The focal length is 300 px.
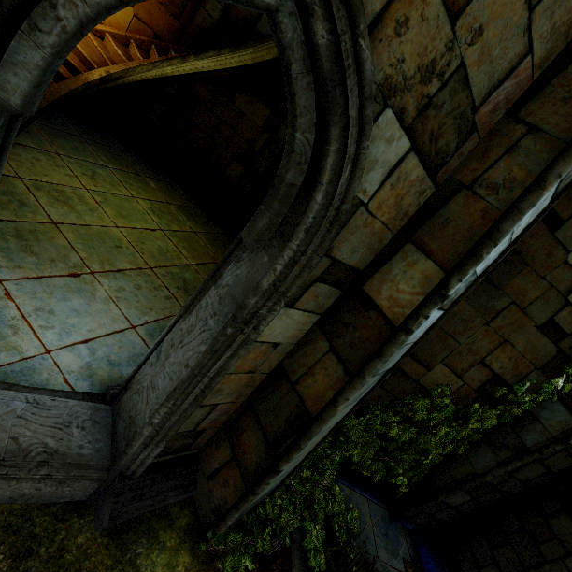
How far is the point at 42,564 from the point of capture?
2469 mm

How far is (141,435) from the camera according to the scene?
254cm

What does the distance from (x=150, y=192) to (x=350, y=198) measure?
7527 millimetres

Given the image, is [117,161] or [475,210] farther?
[117,161]

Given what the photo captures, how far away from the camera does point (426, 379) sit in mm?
4531

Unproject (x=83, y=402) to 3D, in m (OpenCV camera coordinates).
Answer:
(-2.05, 1.18, 3.06)

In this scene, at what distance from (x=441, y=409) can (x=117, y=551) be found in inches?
162

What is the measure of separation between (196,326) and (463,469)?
4.83m

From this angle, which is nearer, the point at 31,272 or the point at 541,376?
the point at 31,272

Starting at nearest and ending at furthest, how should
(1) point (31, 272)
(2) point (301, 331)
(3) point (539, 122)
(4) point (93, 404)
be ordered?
(3) point (539, 122)
(2) point (301, 331)
(4) point (93, 404)
(1) point (31, 272)

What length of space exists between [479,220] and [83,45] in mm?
8908

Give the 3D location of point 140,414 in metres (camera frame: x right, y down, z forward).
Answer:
(-1.30, 1.15, 2.70)

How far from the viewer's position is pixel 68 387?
3297 mm

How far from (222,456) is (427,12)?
3.79 meters

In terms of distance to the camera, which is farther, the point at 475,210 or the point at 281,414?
the point at 281,414

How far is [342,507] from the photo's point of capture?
14.5 ft

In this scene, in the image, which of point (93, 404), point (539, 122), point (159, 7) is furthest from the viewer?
point (159, 7)

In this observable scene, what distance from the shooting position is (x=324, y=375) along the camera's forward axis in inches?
102

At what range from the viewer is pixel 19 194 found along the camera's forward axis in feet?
15.7

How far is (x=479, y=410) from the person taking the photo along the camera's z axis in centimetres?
459

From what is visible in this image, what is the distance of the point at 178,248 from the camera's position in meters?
6.83

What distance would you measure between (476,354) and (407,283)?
2973mm

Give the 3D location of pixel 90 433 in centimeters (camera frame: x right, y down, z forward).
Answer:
(-187, 140, 289)
